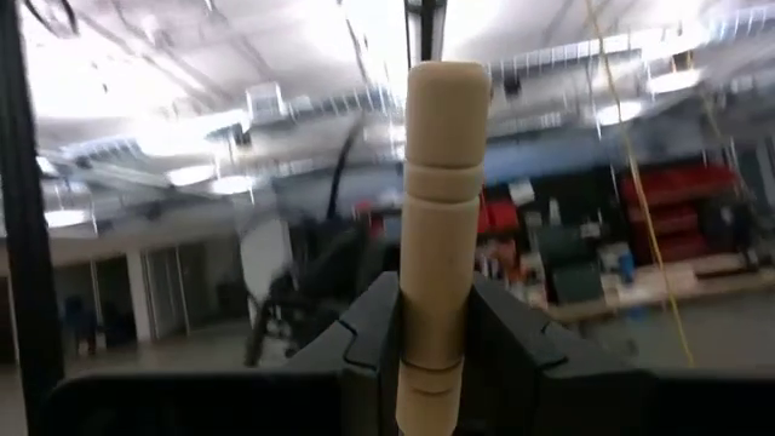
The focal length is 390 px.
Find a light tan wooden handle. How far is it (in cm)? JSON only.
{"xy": [442, 230], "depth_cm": 8.3}
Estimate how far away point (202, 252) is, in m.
5.051
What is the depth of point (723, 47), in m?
3.894
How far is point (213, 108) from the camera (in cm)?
390.3
